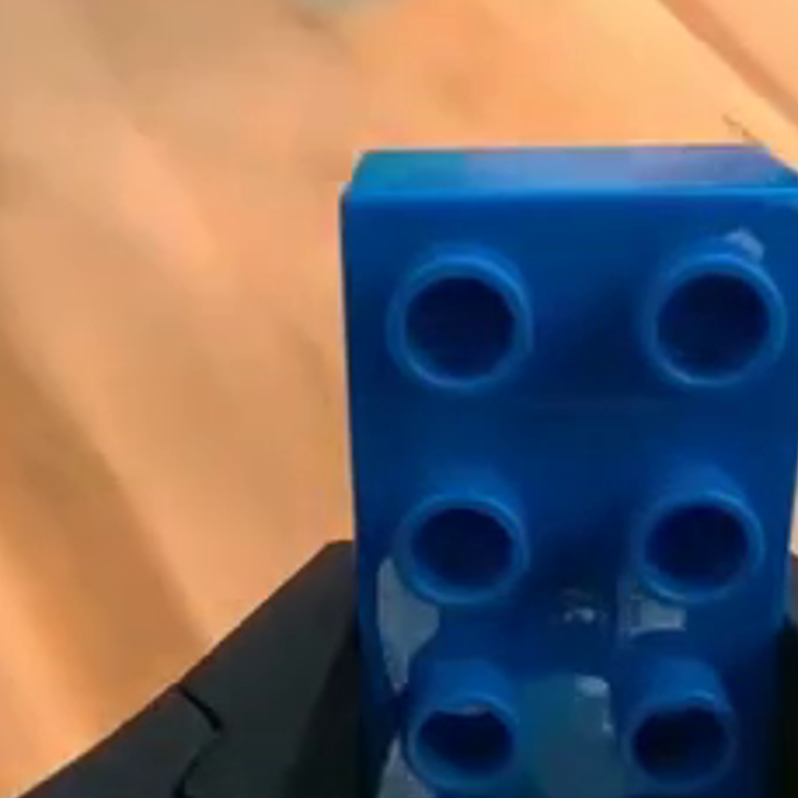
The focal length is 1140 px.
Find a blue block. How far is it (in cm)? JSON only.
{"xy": [583, 284], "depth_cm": 7.8}
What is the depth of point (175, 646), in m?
0.316
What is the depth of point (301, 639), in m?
0.084
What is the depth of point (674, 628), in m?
0.085
